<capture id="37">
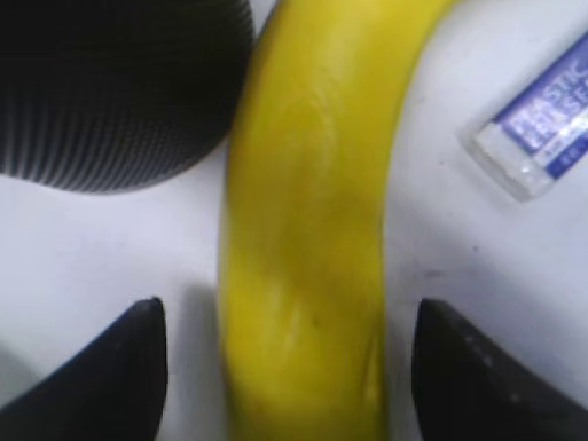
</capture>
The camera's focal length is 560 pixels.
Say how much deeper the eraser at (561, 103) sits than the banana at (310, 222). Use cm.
2.6 cm, approximately.
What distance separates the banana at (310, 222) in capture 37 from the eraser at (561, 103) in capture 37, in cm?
7.0 cm
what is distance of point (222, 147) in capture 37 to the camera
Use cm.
I'd estimate 14.3 cm.
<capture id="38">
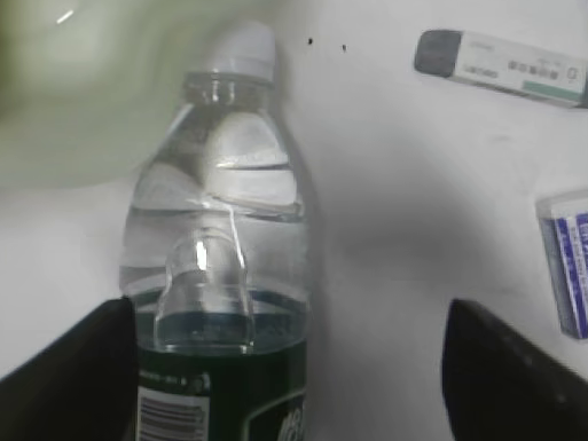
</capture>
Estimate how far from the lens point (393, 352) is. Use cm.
I'd estimate 21.2 cm.
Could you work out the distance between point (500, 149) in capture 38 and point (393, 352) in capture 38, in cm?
Estimated: 8.4 cm.
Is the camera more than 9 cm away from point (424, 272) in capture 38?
yes
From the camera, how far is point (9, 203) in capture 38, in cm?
20.3 cm.
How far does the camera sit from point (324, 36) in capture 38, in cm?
The depth is 20.2 cm.
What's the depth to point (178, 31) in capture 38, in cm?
Somewhere near 20.0 cm.
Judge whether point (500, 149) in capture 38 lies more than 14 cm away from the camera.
yes
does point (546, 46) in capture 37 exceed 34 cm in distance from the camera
no
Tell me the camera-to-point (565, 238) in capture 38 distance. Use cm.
Somewhere near 20.2 cm.
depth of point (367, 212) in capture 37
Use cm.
Maybe 11.1 cm.
